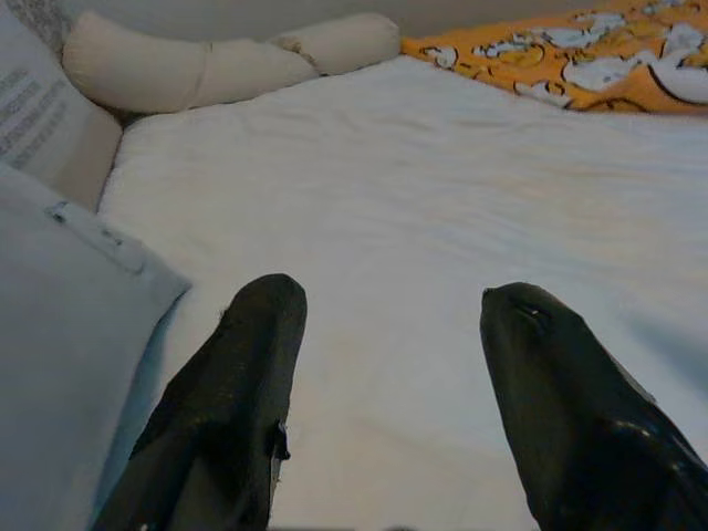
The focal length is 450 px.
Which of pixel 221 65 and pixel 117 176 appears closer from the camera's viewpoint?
pixel 117 176

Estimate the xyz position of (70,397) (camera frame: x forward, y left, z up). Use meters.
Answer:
(0.250, 0.160, -0.072)

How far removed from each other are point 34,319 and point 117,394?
77mm

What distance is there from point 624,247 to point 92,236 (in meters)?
0.465

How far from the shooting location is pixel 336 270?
45.8 cm

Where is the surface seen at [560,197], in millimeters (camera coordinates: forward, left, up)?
(521, -232, 82)

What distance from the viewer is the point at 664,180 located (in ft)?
1.703

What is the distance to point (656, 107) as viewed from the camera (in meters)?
0.658

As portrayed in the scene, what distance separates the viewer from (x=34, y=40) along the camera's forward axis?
76.8 centimetres

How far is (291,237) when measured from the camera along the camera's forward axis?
0.518 meters

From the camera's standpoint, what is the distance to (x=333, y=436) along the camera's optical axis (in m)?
0.295

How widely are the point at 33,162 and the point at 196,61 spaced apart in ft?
1.793

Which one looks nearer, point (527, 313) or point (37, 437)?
point (527, 313)

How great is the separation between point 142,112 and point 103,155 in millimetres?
280

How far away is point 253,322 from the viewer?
3.16 inches

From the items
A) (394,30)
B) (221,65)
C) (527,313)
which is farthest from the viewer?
(394,30)

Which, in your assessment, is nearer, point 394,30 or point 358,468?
point 358,468

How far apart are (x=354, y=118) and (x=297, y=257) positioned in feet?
1.410

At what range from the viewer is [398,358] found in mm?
347

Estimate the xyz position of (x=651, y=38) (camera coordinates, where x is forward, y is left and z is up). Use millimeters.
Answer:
(954, -619, 489)

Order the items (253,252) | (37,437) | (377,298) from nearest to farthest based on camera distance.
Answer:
1. (37,437)
2. (377,298)
3. (253,252)

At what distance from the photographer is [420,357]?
0.345 m

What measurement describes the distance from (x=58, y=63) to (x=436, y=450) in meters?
0.962
